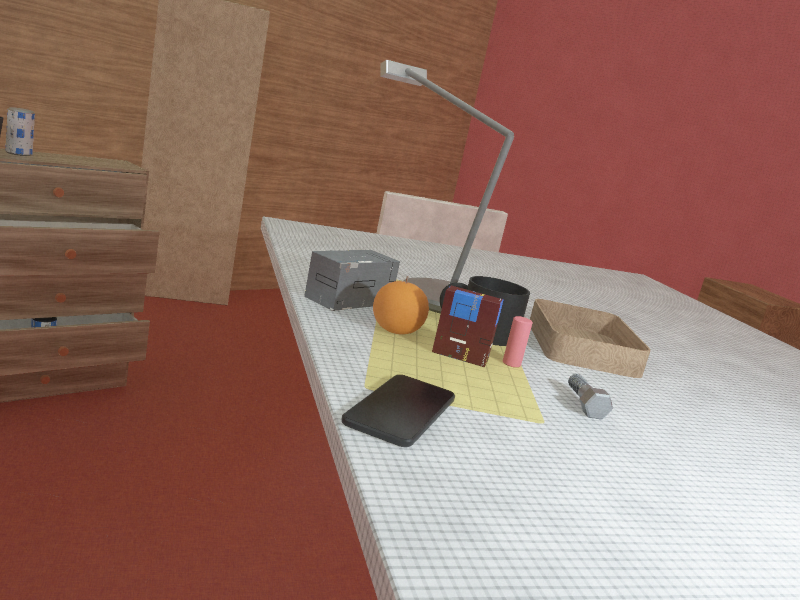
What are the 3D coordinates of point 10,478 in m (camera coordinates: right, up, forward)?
(-0.952, -0.436, 1.710)

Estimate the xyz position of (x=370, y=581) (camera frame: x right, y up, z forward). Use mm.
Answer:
(-68, -650, 1615)

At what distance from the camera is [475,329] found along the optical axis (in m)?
0.893

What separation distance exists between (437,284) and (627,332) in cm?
32.2

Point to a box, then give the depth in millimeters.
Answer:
[348,277], 1001 millimeters

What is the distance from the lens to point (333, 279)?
99.5 cm

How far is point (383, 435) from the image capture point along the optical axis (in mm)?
647

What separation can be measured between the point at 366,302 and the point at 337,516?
97.6 centimetres

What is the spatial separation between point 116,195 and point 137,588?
1130mm

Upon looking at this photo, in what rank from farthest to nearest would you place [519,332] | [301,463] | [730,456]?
[301,463] → [519,332] → [730,456]

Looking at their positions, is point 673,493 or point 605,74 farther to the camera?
point 605,74

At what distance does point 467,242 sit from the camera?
1127 mm

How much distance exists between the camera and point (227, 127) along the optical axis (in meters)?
3.044

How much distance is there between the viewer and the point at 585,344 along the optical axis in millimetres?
977

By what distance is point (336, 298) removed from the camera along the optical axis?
3.271ft

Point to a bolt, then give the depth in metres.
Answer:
(591, 398), 0.801 metres

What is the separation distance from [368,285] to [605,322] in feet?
1.356

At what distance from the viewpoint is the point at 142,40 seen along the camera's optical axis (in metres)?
2.836

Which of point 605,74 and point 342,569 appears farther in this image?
point 605,74
